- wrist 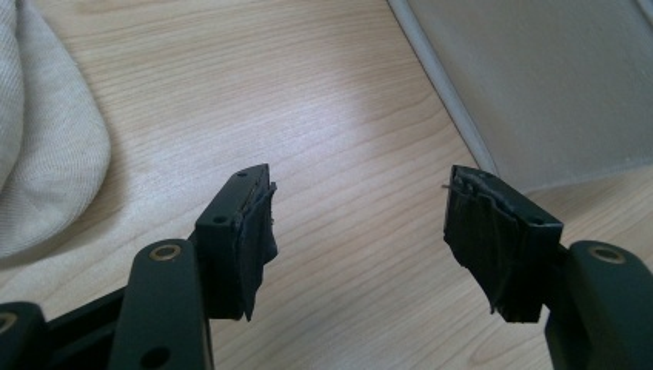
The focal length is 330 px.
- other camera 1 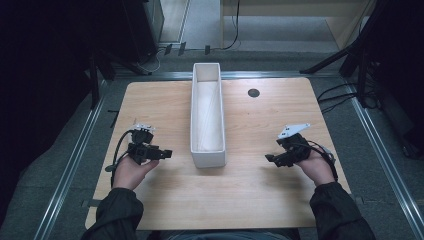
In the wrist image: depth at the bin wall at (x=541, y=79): 0.132m
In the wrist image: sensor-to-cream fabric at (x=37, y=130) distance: 0.134m
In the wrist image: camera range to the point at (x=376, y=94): 0.177m
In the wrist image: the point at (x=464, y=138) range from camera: 0.183m
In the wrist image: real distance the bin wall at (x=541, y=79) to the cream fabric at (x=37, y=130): 0.204m
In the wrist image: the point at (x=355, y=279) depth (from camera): 0.154m
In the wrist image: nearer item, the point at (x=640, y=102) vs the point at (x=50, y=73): The point at (x=640, y=102)
